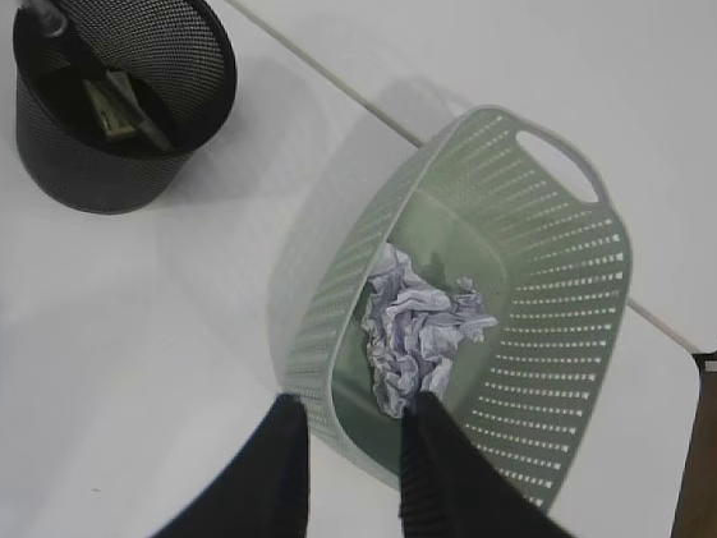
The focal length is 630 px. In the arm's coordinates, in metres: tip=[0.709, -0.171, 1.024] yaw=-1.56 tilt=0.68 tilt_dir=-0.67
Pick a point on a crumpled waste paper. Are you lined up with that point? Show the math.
Crumpled waste paper: pixel (416, 330)
Going straight down, the gripper lands at: (141, 362)
Gap right in the picture ≈ 0.144 m
Gap up in the picture ≈ 0.015 m
Picture right, in the arm's axes = (cos(yaw), sin(yaw)) = (cos(-1.56), sin(-1.56)) = (0.011, -1.000)
Picture up, in the arm's axes = (-sin(yaw), cos(yaw)) = (1.000, 0.011)
Move = gap right · picture right + gap up · picture up = 0.144 · (0.011, -1.000) + 0.015 · (1.000, 0.011) = (0.017, -0.144) m
Target = tip + move = (0.709, -0.171) + (0.017, -0.144) = (0.726, -0.315) m
Distance to move = √(0.017² + (-0.144)²) = 0.145 m
Lined up (within 0.02 m)? 0.145 ≥ 0.02, so no
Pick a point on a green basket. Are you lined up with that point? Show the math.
Green basket: pixel (548, 318)
Going straight down, the gripper lands at: (141, 362)
Gap right in the picture ≈ 0.249 m
Gap up in the picture ≈ 0.022 m
Picture right, in the arm's axes = (cos(yaw), sin(yaw)) = (cos(-1.56), sin(-1.56)) = (0.011, -1.000)
Picture up, in the arm's axes = (-sin(yaw), cos(yaw)) = (1.000, 0.011)
Move = gap right · picture right + gap up · picture up = 0.249 · (0.011, -1.000) + 0.022 · (1.000, 0.011) = (0.025, -0.249) m
Target = tip + move = (0.709, -0.171) + (0.025, -0.249) = (0.734, -0.420) m
Distance to move = √(0.025² + (-0.249)²) = 0.250 m
Lined up (within 0.02 m)? 0.250 ≥ 0.02, so no
